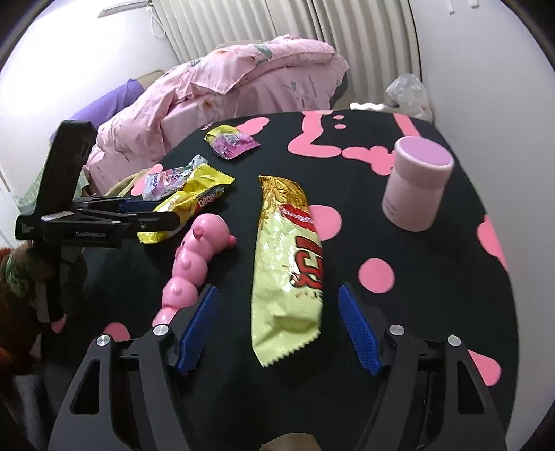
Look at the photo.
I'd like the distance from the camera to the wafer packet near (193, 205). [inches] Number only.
8.4
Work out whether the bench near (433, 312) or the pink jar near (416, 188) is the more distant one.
pink jar
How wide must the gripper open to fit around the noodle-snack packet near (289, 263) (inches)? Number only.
1.7
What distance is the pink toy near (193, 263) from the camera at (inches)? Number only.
5.8
